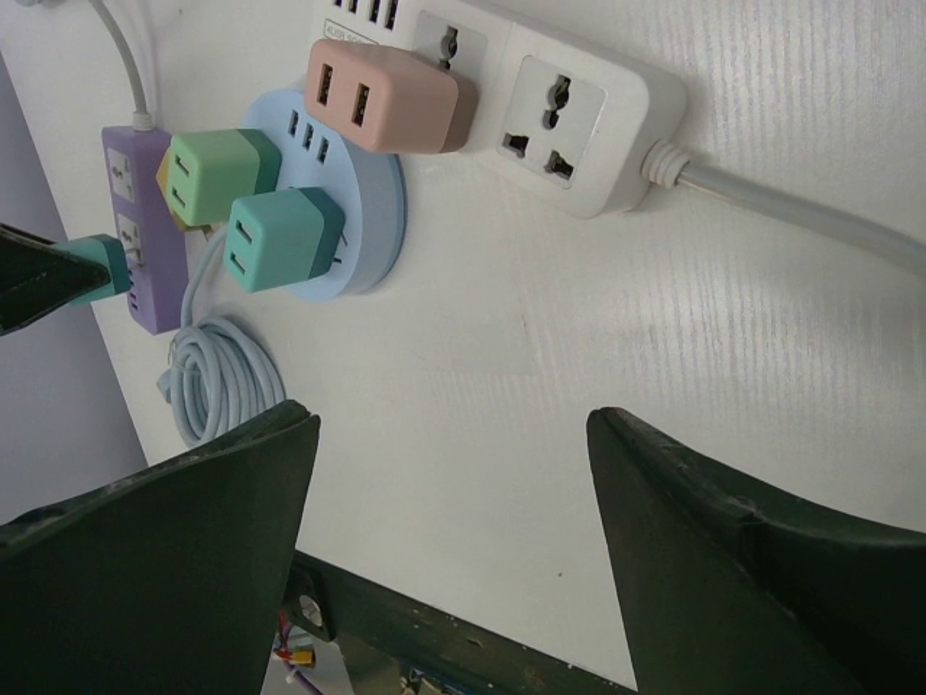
The teal plug located at [284, 232] is the target; the vertical direction the white power strip located at [573, 112] needs to travel in the image is down.
Comparing the round power strip located at [365, 181] and the green plug located at [217, 167], the object at the greater distance from the gripper's fingertips is the green plug.
The white power strip located at [573, 112] sits, compared with the round power strip located at [365, 181], to the right in the photo.
